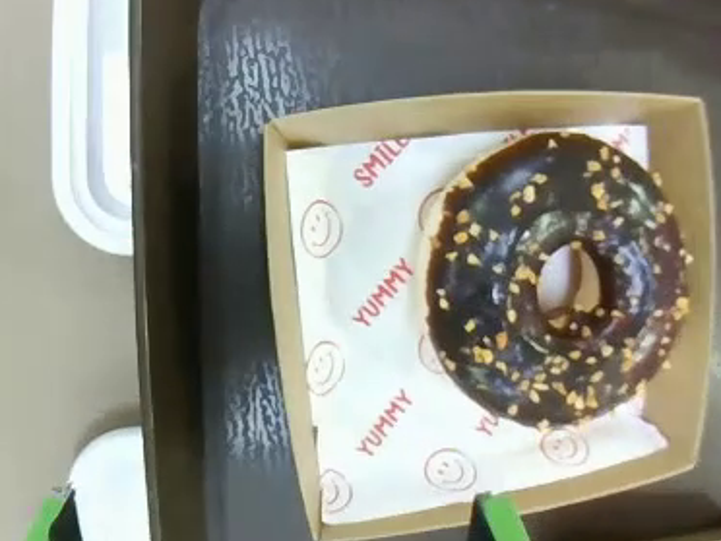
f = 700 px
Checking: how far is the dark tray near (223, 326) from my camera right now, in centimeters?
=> 22.5
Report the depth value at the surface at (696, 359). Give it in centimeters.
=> 23.2
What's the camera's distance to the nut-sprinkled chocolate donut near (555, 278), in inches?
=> 8.7
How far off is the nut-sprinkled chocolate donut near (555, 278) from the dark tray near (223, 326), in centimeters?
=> 10.8
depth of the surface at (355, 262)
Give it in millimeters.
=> 208
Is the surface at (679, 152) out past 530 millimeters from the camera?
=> no
